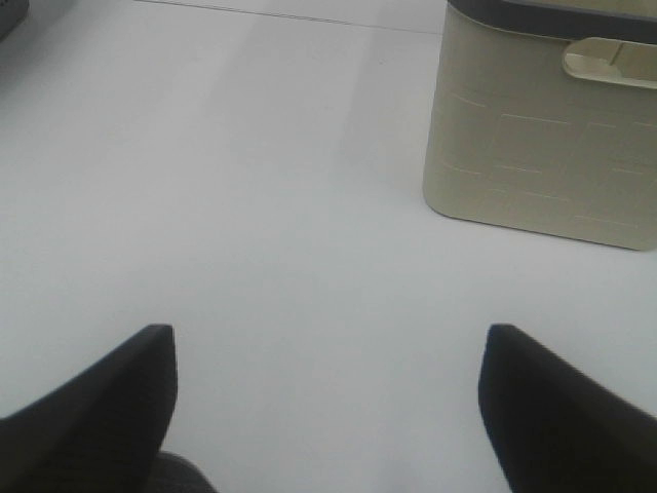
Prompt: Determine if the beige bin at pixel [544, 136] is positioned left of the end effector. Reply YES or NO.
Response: NO

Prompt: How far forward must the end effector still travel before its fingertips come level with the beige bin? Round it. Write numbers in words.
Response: twenty-seven centimetres

